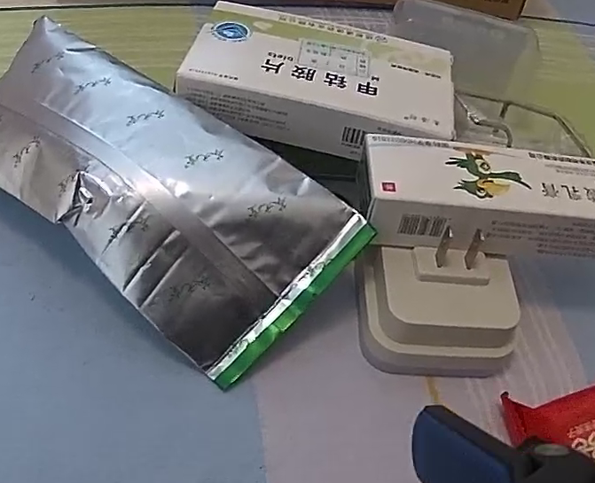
Relative to the camera, pixel (18, 151) sits at a depth of 249 millimetres.
Pixel (274, 137) is at a depth of 288 millimetres.
The camera sees pixel (270, 339) at a depth of 243 millimetres.
